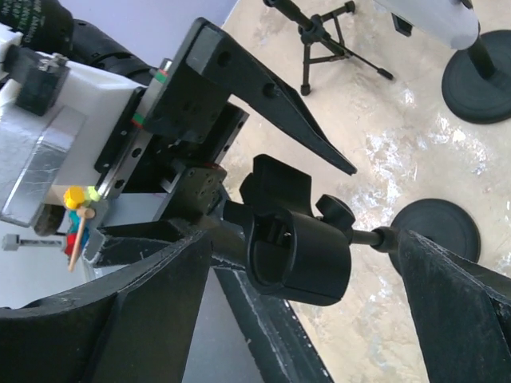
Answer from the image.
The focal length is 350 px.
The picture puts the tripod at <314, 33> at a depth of 462 millimetres.
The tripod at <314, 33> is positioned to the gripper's right.
